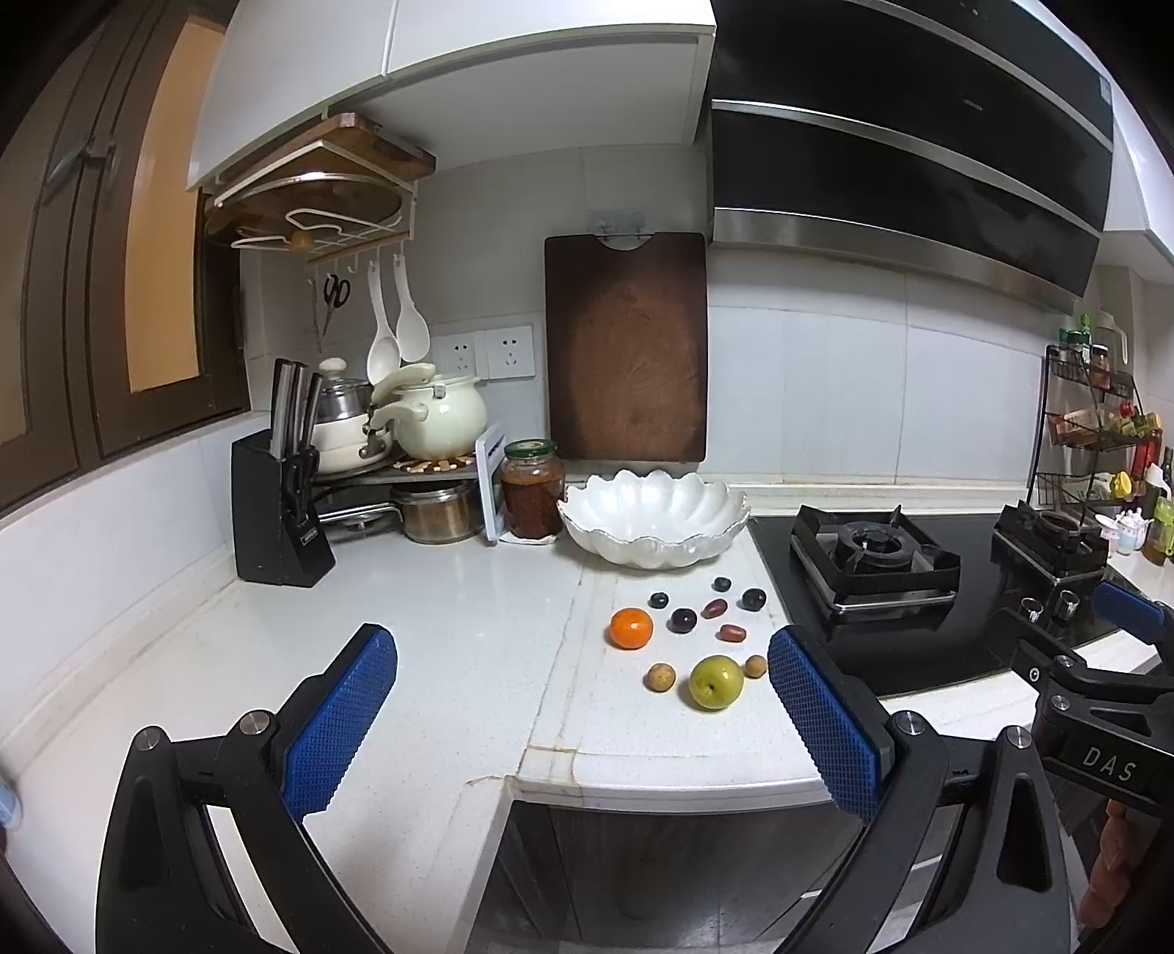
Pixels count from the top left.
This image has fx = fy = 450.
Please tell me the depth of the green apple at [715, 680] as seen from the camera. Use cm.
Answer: Around 34.6 centimeters.
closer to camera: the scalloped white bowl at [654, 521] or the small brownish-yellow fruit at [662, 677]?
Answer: The small brownish-yellow fruit is nearer.
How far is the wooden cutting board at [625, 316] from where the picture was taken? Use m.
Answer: 0.690 meters.
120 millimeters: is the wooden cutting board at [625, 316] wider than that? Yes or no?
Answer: Yes.
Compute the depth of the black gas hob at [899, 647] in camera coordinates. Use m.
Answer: It's about 0.383 meters away.
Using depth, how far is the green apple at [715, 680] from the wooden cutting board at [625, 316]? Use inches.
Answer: Approximately 22.3 inches.
